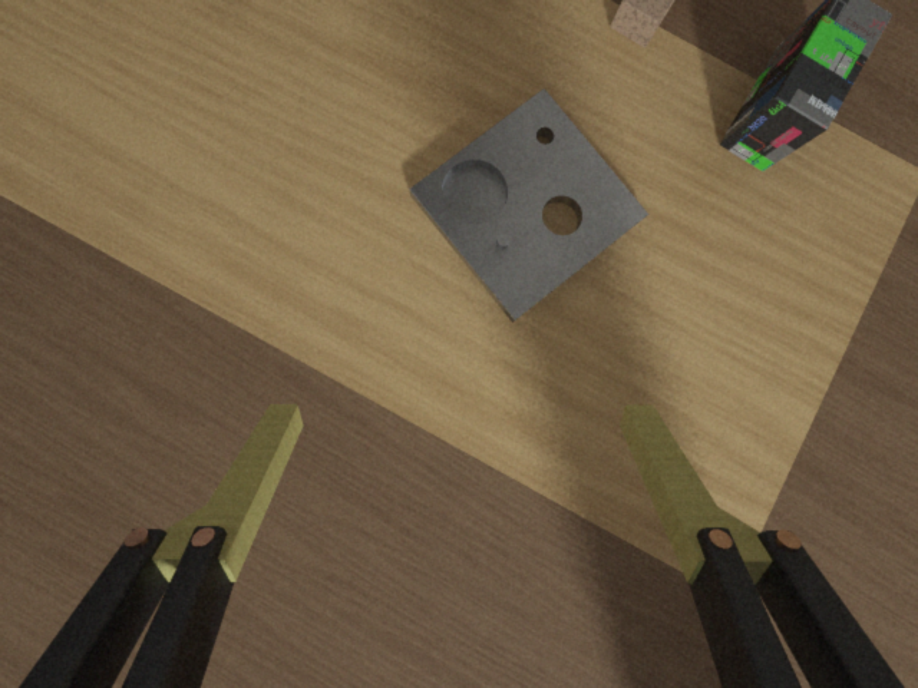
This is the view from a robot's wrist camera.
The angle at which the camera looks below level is 85°.
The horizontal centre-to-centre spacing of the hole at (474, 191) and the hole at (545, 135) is 6 cm.
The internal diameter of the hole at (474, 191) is 4 cm.
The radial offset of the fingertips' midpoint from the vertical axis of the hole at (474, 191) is 13 cm.
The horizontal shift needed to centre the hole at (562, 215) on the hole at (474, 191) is 6 cm.
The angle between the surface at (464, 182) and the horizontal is 0°.
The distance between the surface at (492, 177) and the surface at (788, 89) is 17 cm.
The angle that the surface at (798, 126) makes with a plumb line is 0°.
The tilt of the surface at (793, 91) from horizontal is 0°.
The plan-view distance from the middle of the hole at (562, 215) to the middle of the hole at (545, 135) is 5 cm.
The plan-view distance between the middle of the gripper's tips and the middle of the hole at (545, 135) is 17 cm.
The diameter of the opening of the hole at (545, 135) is 1 cm.
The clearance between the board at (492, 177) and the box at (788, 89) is 7 cm.
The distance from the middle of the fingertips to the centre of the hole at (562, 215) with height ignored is 13 cm.
